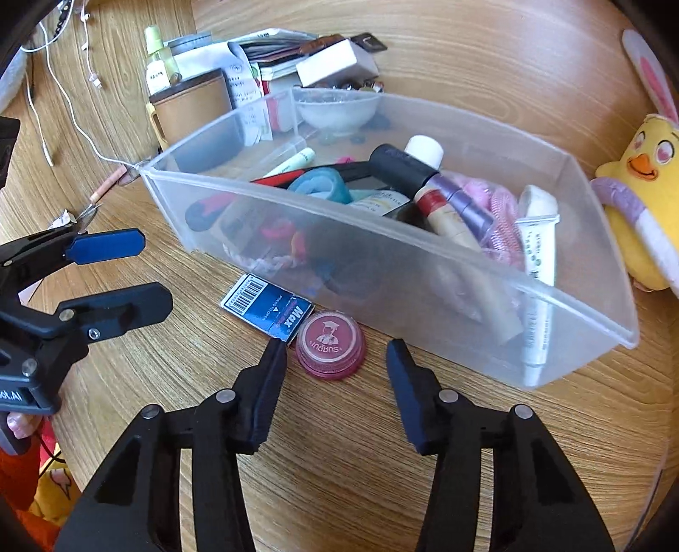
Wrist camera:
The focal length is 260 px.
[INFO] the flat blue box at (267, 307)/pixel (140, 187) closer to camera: The flat blue box at (267, 307).
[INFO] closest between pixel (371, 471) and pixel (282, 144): Pixel (371, 471).
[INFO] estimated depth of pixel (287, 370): 0.125 metres.
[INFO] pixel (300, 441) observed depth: 0.103 metres.
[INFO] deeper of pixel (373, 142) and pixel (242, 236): Pixel (373, 142).
